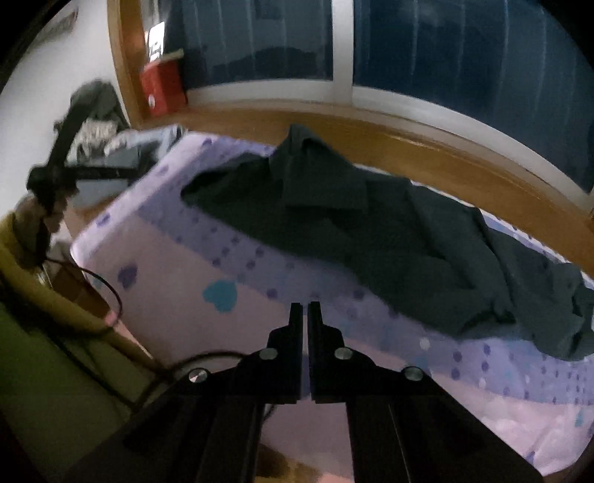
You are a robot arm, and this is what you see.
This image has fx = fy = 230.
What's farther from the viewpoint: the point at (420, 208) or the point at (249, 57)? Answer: That's the point at (249, 57).
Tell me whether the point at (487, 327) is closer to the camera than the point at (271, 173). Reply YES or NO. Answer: YES
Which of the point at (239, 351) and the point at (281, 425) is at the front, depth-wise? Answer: It looks like the point at (281, 425) is nearer.
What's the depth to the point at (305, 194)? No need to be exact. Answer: I'd say 28 cm.
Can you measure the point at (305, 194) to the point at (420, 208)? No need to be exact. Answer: Best guess: 16 cm.
